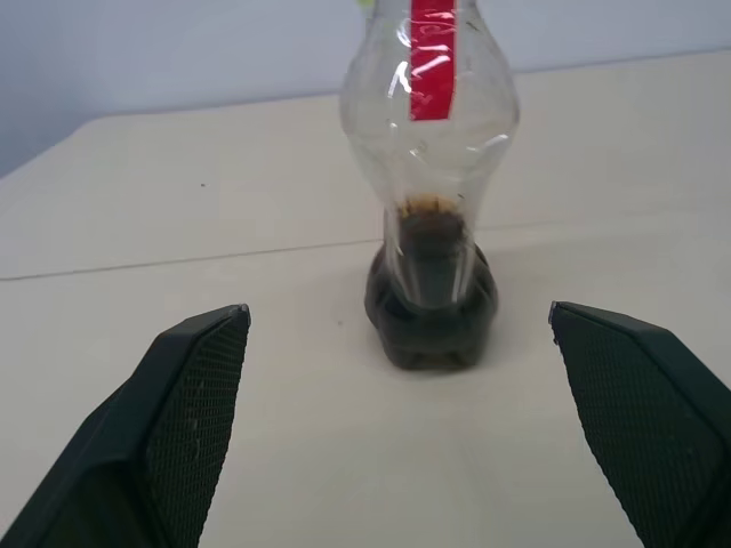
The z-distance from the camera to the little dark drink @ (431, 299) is 0.174 m.
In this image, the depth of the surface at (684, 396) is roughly 0.062 m.
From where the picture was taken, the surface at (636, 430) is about 0.071 m away.
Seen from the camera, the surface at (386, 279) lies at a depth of 0.183 m.
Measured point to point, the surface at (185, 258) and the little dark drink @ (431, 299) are 0.192 m apart.
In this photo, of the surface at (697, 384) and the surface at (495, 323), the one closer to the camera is the surface at (697, 384).
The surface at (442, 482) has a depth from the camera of 0.148 m.
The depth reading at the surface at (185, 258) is 0.299 m.
